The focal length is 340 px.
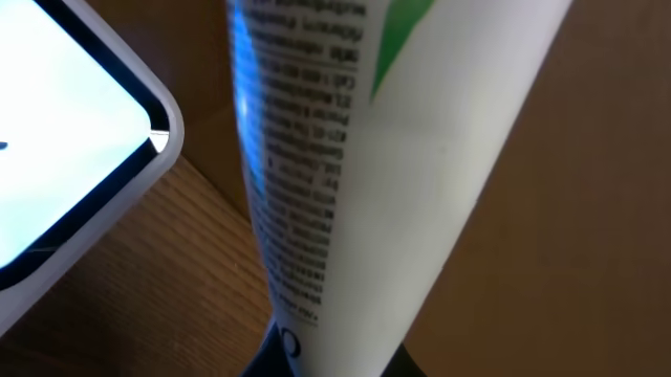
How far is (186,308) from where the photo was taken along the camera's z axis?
21.3 cm

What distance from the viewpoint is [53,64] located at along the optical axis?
0.112 metres

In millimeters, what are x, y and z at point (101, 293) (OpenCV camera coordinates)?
(-122, 56, 177)

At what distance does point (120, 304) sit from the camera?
183 mm

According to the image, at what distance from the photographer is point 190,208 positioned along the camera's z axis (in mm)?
233

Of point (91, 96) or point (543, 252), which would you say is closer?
point (91, 96)

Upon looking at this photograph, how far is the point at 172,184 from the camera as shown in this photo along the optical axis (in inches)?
8.95

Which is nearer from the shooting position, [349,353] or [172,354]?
[349,353]

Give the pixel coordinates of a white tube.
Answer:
[356, 157]

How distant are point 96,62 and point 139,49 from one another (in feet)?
0.296

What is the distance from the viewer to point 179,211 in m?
0.227

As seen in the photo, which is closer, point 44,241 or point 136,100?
point 44,241

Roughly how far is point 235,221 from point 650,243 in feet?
0.906

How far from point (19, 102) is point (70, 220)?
0.132ft

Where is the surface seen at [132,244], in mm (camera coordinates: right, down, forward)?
(-116, 34, 197)

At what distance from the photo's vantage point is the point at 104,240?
18.5cm

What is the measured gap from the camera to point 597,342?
27.6 cm

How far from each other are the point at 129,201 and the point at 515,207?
8.28 inches
